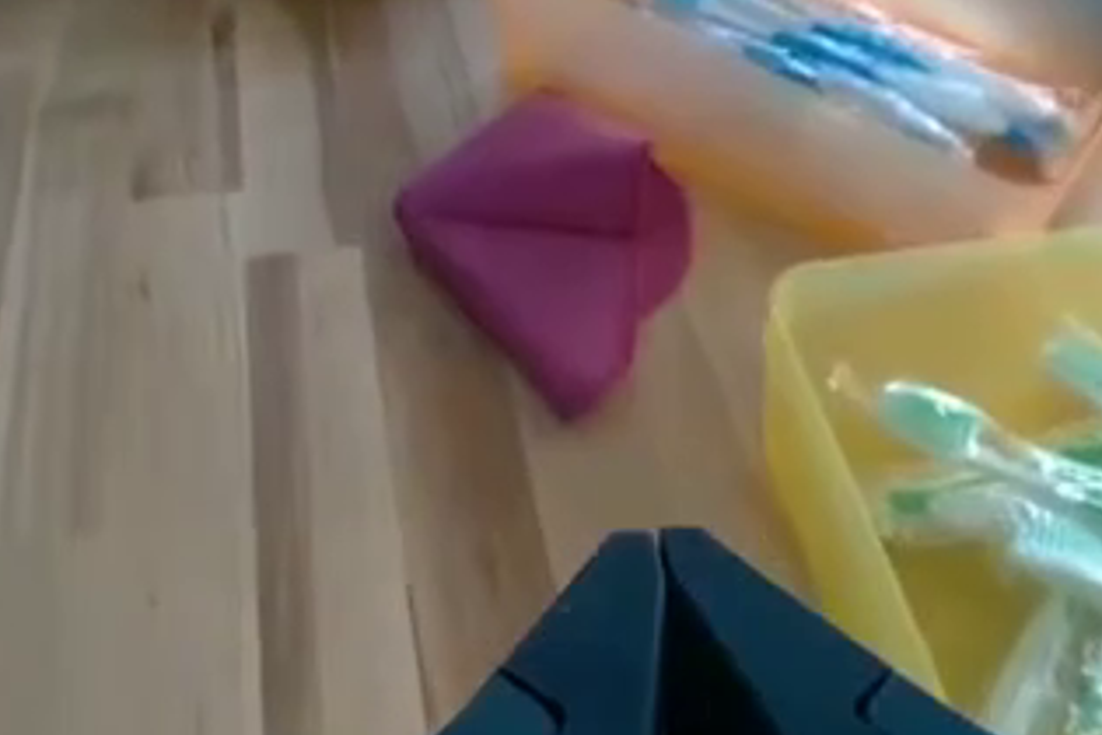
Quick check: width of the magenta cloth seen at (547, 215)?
approximately 9.1 centimeters
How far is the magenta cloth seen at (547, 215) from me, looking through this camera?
approximately 42.4 centimeters
